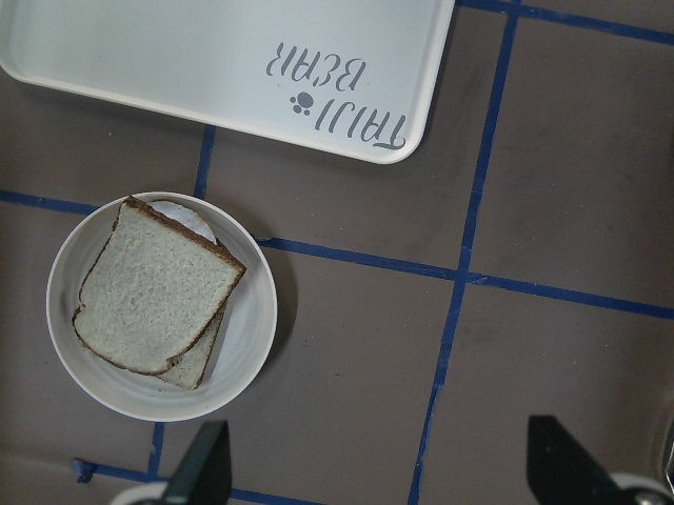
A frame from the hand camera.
How far away from the viewer does the spot at pixel (x=304, y=40) sit? Reply in plain English. -> 0.426 m from the camera.
Estimate the distance that separates the spot at pixel (x=304, y=40) and the spot at pixel (x=405, y=417). Reply in plain English. -> My estimate is 0.349 m.
Estimate how far the spot at pixel (x=209, y=311) lies from the spot at pixel (x=588, y=273) in the physical scene. Reply in plain English. -> I'd say 0.336 m.
how far is the spot at pixel (x=151, y=308) from the spot at pixel (x=70, y=150) in real life
Reply in plain English. -> Just about 0.163 m.
The spot at pixel (x=588, y=273) closer than 0.25 m to the lens? -> No.
Depth to the spot at pixel (x=151, y=308), please. Reply in plain English. -> About 0.408 m.
